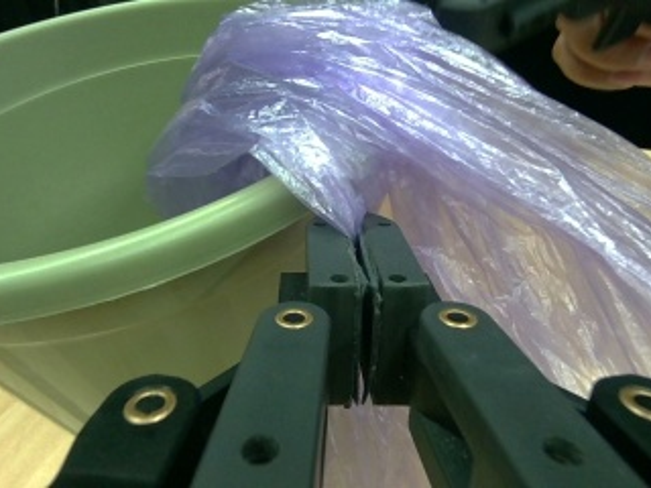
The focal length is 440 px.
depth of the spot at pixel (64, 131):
24.2 cm
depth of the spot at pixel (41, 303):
8.6 cm
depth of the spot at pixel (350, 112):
12.2 cm
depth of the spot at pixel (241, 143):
11.7 cm
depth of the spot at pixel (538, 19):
14.3 cm
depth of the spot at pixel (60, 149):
24.3 cm
